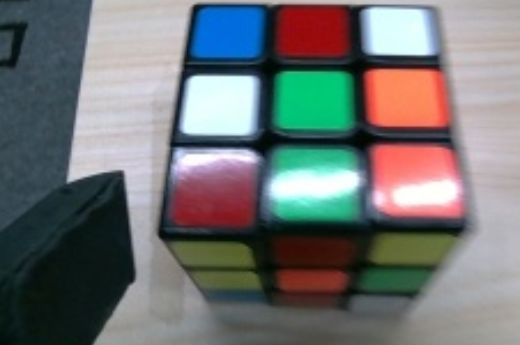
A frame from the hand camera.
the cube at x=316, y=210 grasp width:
5.4 centimeters
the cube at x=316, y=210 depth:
8.7 centimeters
